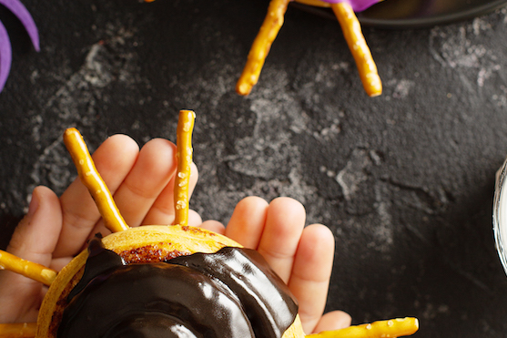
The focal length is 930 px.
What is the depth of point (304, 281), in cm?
39.8
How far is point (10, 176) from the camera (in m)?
0.43
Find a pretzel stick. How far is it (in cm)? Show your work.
Location: (183, 166)
Edge pixels: (179, 223), (187, 110)
Span in the image = sqrt((187 - 179)**2 + (223 - 110)**2) = 113 px
Actual span ~ 4.0 cm
Distance = focal length * actual span / span in the image = 930 * 4.0 / 113 = 32.9 cm
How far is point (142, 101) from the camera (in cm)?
43.1
